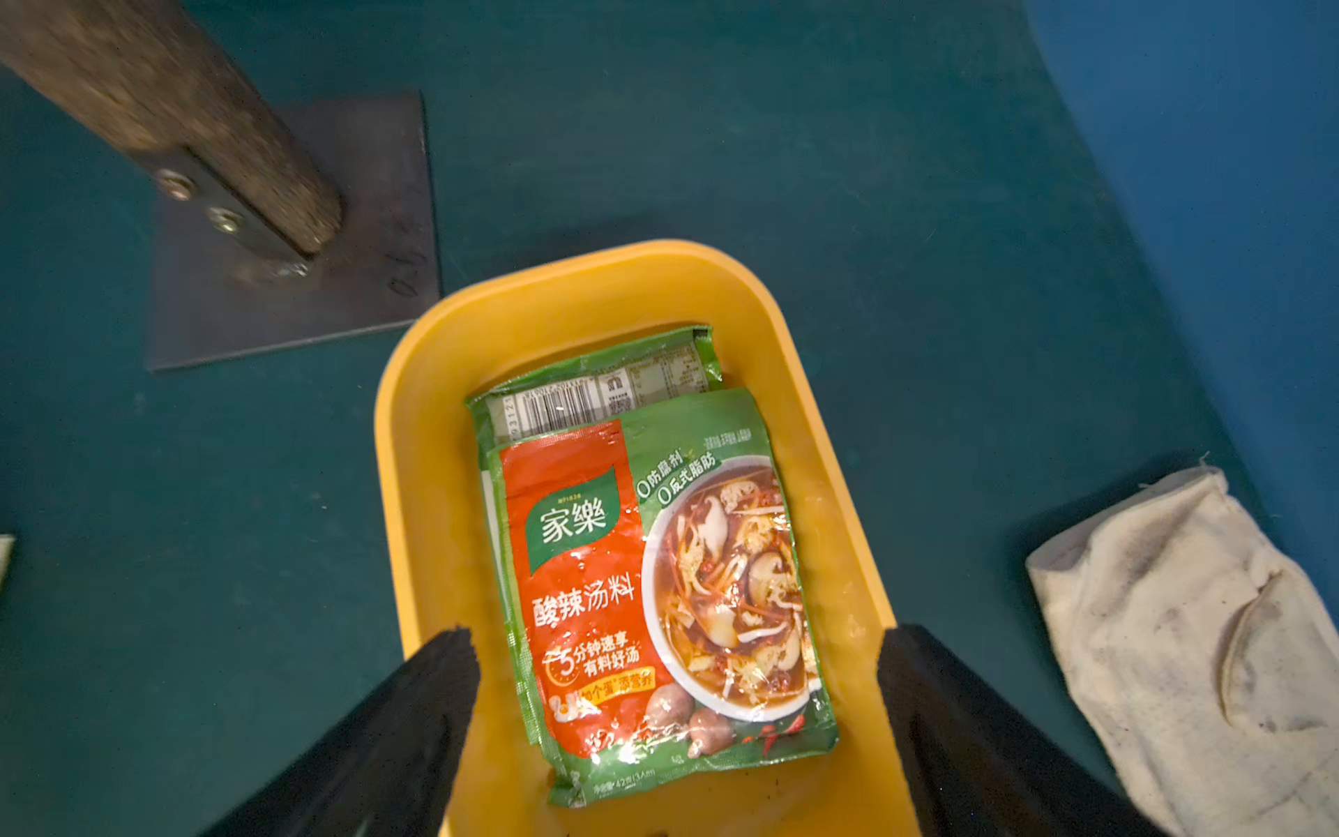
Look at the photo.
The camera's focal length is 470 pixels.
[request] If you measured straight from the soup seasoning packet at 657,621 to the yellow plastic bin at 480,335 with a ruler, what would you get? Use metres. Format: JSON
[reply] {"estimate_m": 0.135}
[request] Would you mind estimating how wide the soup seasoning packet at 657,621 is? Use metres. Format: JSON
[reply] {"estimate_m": 0.127}
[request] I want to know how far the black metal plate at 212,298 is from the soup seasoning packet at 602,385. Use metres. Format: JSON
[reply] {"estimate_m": 0.218}
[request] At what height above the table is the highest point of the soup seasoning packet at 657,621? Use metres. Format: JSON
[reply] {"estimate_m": 0.041}
